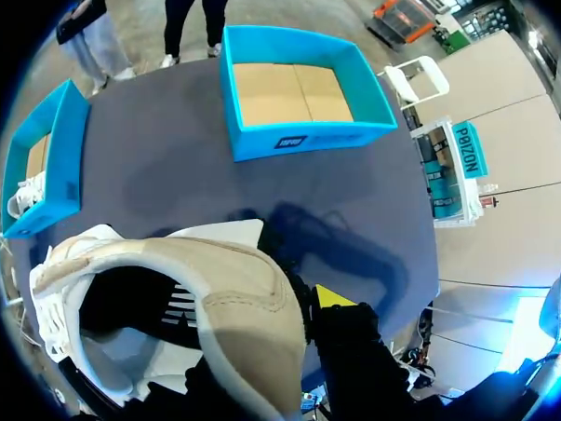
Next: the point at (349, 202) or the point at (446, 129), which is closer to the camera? point at (349, 202)
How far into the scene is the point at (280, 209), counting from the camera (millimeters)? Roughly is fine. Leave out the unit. 423
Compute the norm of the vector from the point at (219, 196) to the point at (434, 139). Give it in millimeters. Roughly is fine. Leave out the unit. 1537
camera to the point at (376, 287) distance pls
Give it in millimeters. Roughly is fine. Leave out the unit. 482
